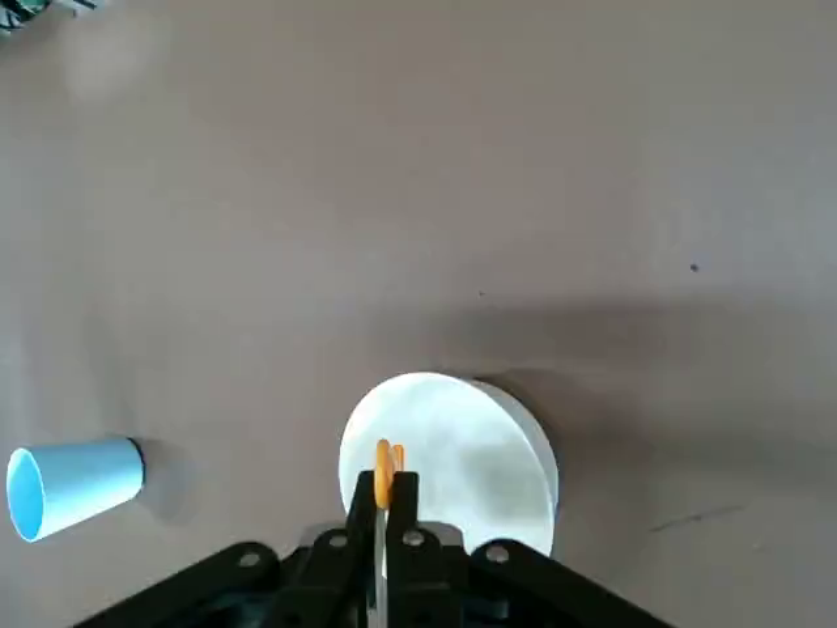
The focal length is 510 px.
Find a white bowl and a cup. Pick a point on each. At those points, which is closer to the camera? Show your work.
White bowl: pixel (480, 457), depth ≈ 24.5 cm
Cup: pixel (59, 484), depth ≈ 39.9 cm
Compare the depths: 24.5 < 39.9
Answer: white bowl
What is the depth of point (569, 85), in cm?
24.3
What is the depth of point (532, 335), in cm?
26.1
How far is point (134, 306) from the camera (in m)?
0.46
